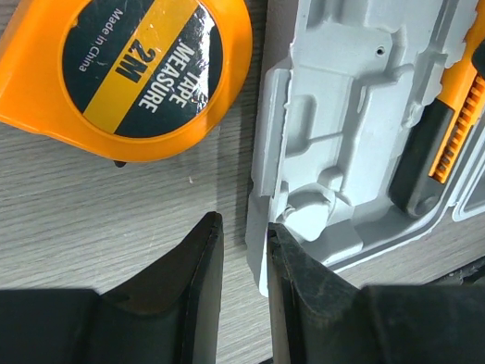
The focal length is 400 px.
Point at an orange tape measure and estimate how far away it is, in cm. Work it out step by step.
Position in the image: (116, 73)
Endpoints: (17, 9), (240, 85)
Apparent size = sqrt((240 - 17)^2 + (85 - 9)^2) = 236 px
Actual size ≈ 5.8 cm
Depth = focal length * actual size / apparent size = 400 * 5.8 / 236 = 9.8 cm
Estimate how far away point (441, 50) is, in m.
0.156
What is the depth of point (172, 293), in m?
0.077
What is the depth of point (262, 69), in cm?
13.4
